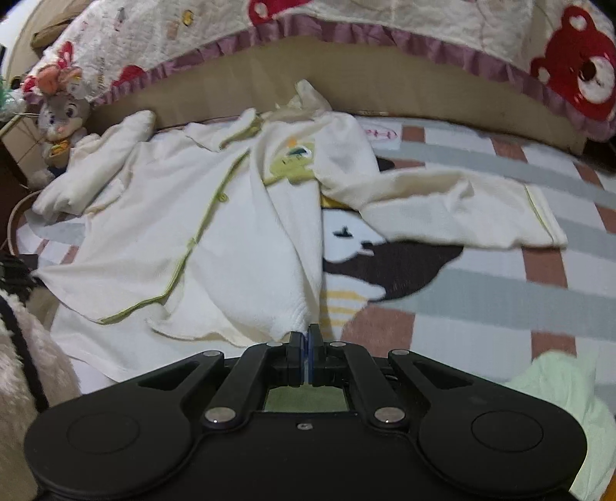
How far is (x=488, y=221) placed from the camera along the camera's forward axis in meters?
0.31

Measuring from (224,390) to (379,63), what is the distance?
589 millimetres

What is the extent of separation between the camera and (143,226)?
43.4 centimetres

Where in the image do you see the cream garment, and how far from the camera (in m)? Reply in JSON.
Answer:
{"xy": [239, 231], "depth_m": 0.362}

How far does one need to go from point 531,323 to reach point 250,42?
0.69 meters

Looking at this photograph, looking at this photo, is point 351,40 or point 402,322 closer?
point 402,322

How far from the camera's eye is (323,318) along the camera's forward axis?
0.28m

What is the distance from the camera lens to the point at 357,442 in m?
0.05

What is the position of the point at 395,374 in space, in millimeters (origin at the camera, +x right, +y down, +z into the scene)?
(28, 34, 82)

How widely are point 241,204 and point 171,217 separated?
0.422 feet

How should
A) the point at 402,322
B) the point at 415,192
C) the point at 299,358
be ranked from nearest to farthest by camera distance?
the point at 299,358 → the point at 402,322 → the point at 415,192

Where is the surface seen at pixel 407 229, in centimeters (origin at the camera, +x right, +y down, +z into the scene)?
(11.9, -4.3, 31.8)

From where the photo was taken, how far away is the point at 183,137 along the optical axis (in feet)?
1.90

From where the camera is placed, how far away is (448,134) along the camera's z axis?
45.1 cm

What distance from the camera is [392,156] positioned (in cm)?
43.0

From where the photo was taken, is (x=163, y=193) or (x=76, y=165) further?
(x=76, y=165)

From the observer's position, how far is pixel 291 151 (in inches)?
18.06

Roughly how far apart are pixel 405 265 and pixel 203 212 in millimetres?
292
